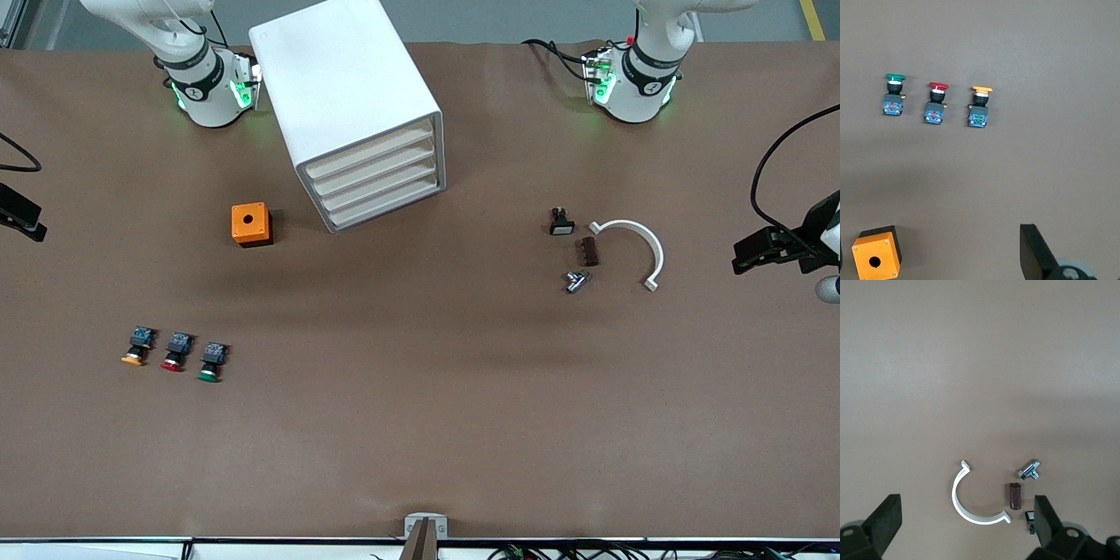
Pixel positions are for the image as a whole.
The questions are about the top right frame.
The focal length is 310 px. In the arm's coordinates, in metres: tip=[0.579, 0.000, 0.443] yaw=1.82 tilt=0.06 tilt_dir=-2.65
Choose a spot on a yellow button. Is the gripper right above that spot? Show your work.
Yellow button: at (980, 107)
Where the gripper would land: (946, 135)
Offset right in the picture ≈ 0.066 m
Offset up in the picture ≈ 0.057 m
Picture right, in the arm's axes = (cos(yaw), sin(yaw)) = (cos(1.82), sin(1.82)) = (-0.247, 0.969)
Picture up, in the arm's axes = (-sin(yaw), cos(yaw)) = (-0.969, -0.247)
Move = offset right × picture right + offset up × picture up = 0.066 × (-0.247, 0.969) + 0.057 × (-0.969, -0.247) = (-0.072, 0.050) m
Goal = tip + move = (0.579, 0.000) + (-0.072, 0.050) = (0.507, 0.050) m
Distance to move = √((-0.072)² + 0.050²) = 0.088 m
Lined up (within 0.02 m)? 0.088 ≥ 0.02, so no
